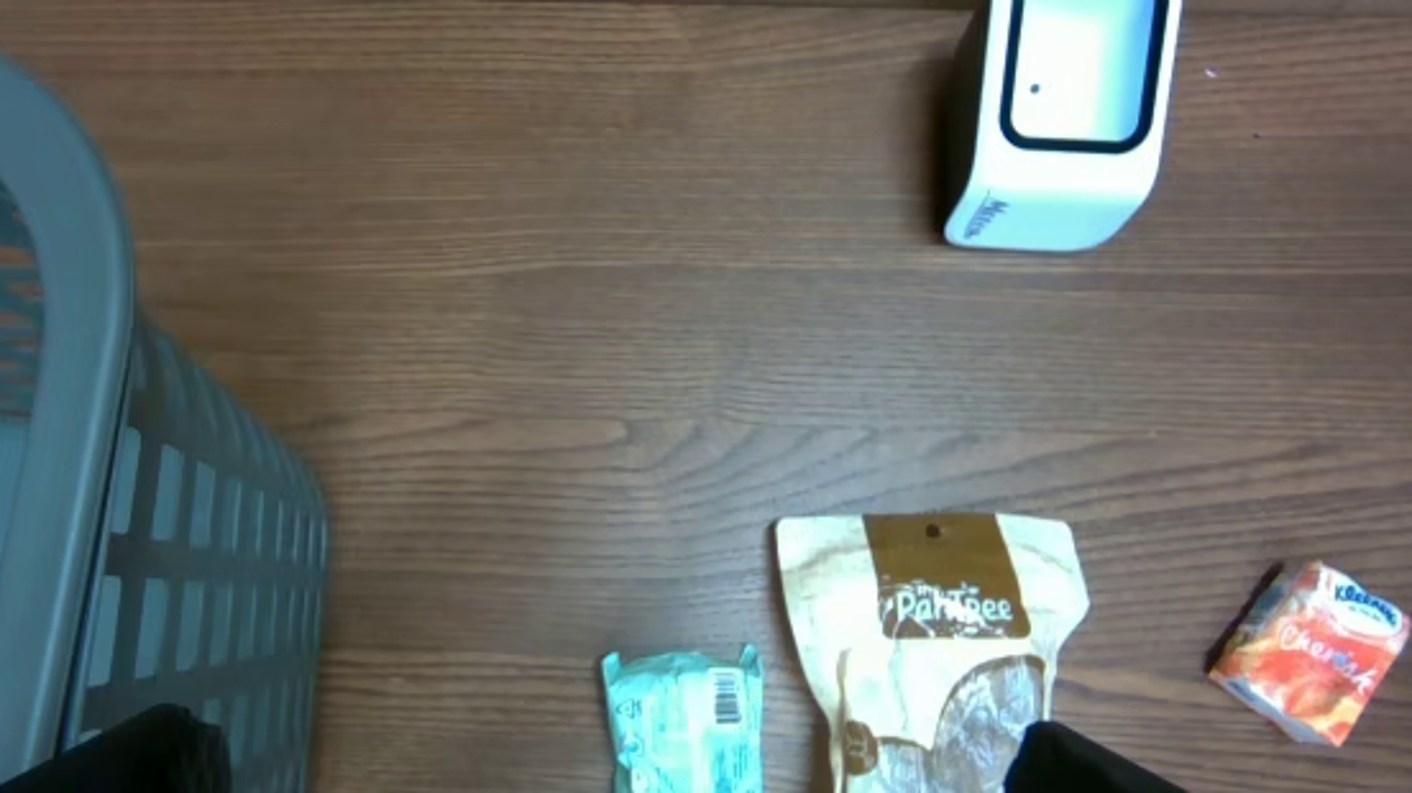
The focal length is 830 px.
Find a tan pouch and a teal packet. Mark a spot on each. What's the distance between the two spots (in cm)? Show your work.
Tan pouch: at (940, 599), depth: about 39.0 cm
Teal packet: at (684, 699), depth: about 39.5 cm
Gap in the image plane: about 12.9 cm
Depth gap = 39.5 - 39.0 = 0.5 cm
Distance = sqrt(gap in the image plane^2 + depth gap^2) = sqrt(12.9^2 + 0.5^2) = 12.9 cm
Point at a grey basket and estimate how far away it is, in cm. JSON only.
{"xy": [57, 523], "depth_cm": 13.1}
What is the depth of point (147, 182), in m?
0.470
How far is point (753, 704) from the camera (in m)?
0.395
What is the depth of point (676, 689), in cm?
39.7
